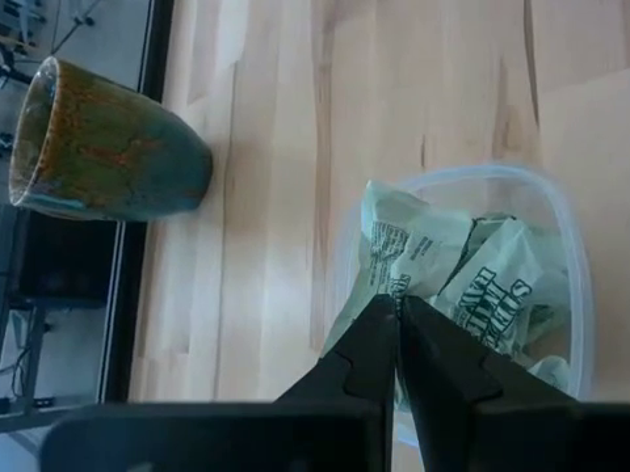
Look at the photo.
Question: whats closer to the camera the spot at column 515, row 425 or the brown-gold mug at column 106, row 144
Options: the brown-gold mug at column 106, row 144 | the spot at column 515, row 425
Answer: the spot at column 515, row 425

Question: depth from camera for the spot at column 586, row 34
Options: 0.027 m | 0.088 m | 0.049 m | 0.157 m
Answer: 0.157 m

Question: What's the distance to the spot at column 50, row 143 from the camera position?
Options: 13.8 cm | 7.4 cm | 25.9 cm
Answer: 25.9 cm

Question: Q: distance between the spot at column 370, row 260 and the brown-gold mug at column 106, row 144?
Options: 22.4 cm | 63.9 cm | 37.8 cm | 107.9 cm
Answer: 22.4 cm

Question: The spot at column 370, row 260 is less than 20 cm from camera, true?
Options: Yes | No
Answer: Yes

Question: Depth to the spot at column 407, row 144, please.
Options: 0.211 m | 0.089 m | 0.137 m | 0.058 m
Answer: 0.211 m

